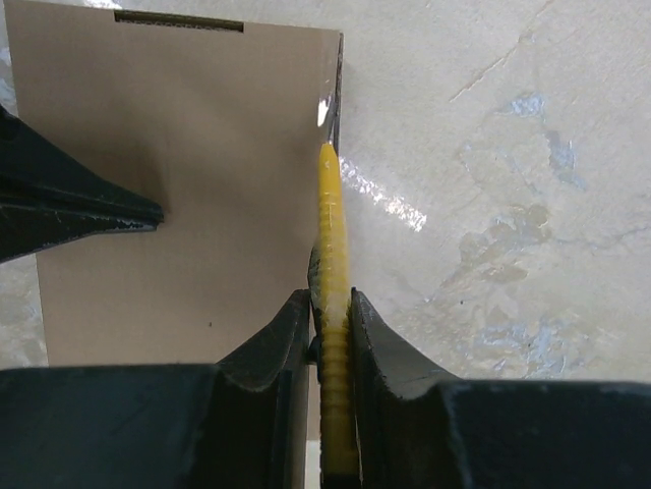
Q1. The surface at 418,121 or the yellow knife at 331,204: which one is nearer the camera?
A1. yellow knife at 331,204

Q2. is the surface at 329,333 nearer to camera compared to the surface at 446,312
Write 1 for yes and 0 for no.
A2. 1

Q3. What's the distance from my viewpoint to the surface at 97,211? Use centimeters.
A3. 13.6

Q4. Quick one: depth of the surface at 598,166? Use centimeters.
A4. 23.4

